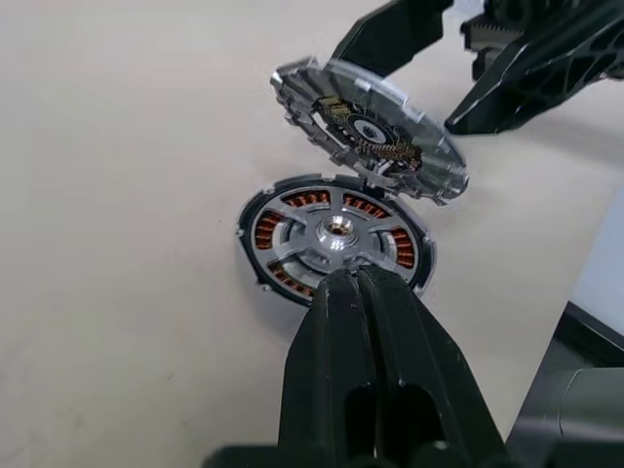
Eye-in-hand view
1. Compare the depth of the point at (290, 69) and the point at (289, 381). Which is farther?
The point at (290, 69).
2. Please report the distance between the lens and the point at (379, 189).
16.4 centimetres.
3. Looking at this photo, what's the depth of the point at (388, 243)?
15.8 centimetres.
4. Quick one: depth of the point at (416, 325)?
7.2 centimetres.
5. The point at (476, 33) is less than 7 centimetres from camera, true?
No.
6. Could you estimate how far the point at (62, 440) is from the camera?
12.1 centimetres.
